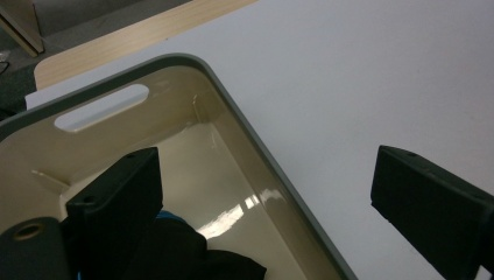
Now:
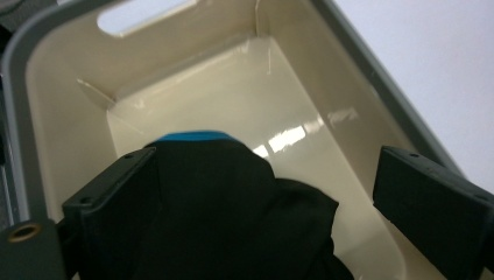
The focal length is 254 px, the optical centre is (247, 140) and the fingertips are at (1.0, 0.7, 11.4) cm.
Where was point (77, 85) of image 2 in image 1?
[31, 176]
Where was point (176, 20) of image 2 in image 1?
[126, 115]
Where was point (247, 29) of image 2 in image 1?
[190, 118]
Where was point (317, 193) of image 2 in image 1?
[244, 261]
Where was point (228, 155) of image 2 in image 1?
[162, 232]
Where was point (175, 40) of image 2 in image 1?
[126, 130]
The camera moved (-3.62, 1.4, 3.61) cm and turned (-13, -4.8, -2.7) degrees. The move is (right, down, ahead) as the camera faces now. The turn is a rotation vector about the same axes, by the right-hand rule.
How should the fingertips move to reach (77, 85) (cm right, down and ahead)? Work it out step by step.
Match in image 1: (31, 176)
Lens distortion: small
Without the rotation = (31, 176) rotated by (13, 4.8, 2.7) degrees = (66, 109)
Disparity in y = 109 − 85 = 24 px
Pixels from centre = 109 − 140 = -31 px
Depth = (focal length × move down − pixels from centre × move ahead) / disparity = (254 × 1.4 − (-31) × 3.61) / 24 = (355.6 − (-111.91)) / 24 = 467.51 / 24 = 19.5 cm
Right of the camera ≈ -13.2 cm
Down from the camera ≈ -4.2 cm
Offset = (right, down, depth) − fingertips = (-13.2, -4.2, 19.5) − (1.0, 0.7, 11.4) = (-14.2, -4.9, 8.1) cm
Between the fingers? no
